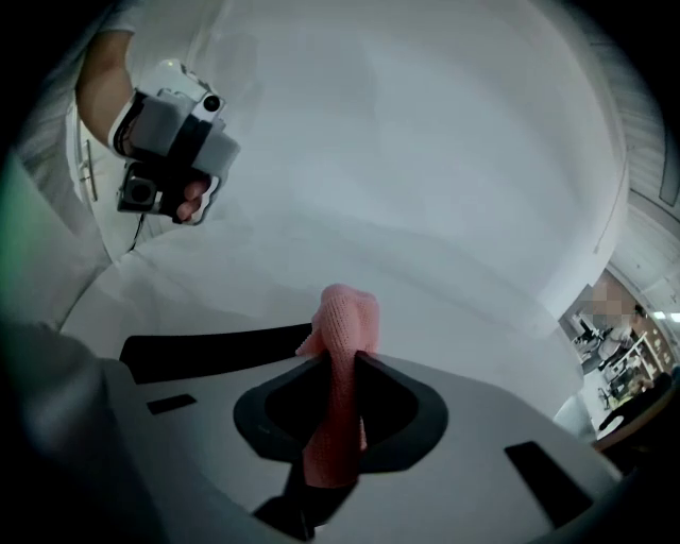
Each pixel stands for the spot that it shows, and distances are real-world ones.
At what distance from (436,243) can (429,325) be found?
367 millimetres

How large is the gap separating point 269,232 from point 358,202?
254 mm

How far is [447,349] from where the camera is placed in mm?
179

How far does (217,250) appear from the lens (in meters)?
0.244

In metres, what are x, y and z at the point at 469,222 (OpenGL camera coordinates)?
(0.438, 0.168, -0.455)

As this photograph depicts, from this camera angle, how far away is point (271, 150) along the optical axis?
329mm

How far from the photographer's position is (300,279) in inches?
8.89

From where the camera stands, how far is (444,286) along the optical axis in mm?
294

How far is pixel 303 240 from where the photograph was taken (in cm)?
31.6

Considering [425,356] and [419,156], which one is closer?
[425,356]

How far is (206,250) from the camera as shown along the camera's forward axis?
23.9cm

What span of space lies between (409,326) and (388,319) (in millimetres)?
31

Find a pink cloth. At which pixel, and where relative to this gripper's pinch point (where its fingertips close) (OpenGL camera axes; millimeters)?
(345, 318), offset (10, 22, 5)

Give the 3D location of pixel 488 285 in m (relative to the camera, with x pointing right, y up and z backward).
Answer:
(0.404, -0.039, -0.352)

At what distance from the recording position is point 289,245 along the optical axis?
0.291 m

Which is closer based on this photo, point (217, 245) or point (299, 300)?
point (299, 300)

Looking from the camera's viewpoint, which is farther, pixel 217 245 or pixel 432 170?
pixel 432 170

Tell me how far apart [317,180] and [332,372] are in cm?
42.9
